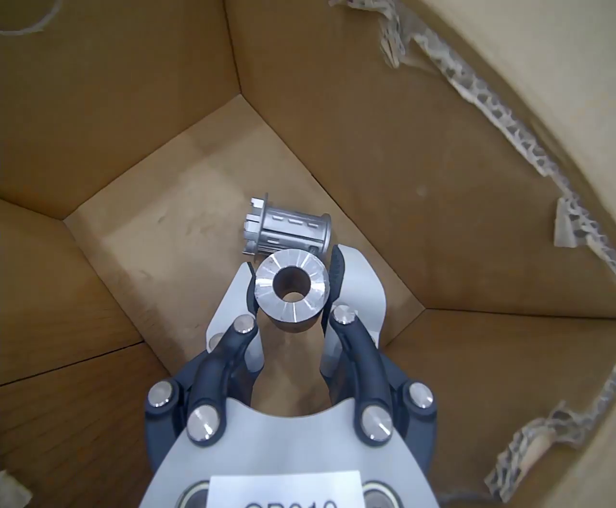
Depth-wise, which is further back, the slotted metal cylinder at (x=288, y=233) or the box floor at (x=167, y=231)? box floor
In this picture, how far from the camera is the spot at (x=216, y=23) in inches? 6.6
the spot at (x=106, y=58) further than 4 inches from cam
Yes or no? Yes
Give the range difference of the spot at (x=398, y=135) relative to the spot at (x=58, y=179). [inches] -2.2
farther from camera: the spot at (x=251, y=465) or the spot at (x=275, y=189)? spot at (x=275, y=189)
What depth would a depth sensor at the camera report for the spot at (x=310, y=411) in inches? 7.8
